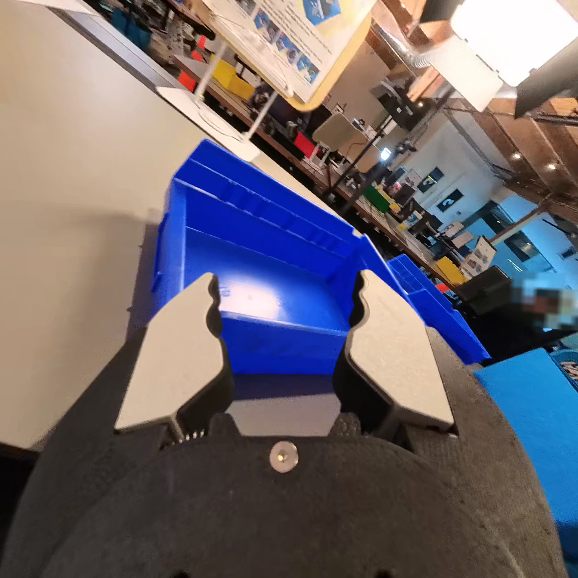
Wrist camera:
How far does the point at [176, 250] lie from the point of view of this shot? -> About 18.4 centimetres
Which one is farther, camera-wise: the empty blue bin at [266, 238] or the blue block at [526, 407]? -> The blue block
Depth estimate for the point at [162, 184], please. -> About 32.6 centimetres
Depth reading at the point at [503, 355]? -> About 116.8 centimetres
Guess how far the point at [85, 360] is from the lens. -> About 16.0 centimetres
